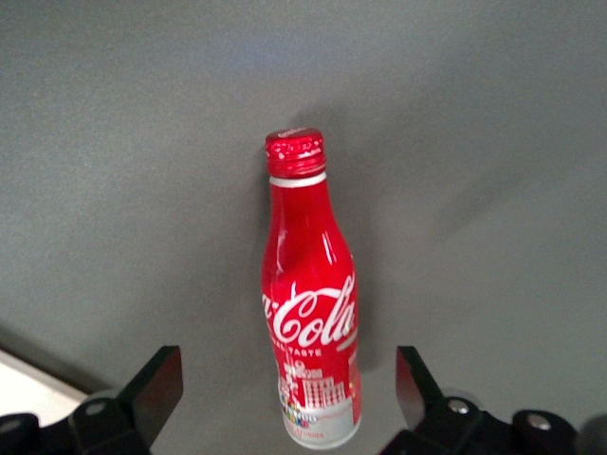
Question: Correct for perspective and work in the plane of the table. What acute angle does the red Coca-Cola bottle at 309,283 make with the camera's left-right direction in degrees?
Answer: 84

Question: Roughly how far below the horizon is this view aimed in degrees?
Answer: 67

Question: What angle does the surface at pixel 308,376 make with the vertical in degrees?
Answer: 78

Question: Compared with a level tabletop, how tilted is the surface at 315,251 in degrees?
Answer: 22

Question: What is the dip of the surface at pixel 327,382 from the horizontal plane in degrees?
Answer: 9

